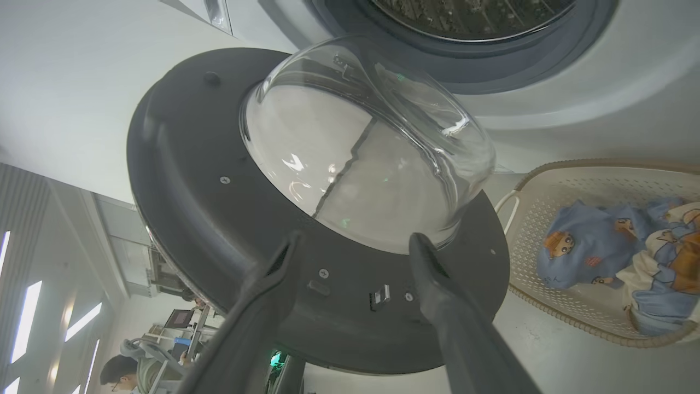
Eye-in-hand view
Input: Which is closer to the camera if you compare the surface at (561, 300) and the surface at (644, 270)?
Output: surface at (644, 270)
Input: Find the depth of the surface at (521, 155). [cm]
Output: 53.0
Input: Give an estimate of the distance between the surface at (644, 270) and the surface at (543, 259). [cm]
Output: 14.6
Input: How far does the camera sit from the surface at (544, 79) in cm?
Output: 32.7
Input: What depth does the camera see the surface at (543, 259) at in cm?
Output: 46.7
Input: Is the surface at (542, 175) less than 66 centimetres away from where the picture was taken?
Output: Yes
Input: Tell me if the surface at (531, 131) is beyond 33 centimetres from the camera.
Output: Yes
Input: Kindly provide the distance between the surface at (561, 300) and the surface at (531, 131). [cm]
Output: 29.0
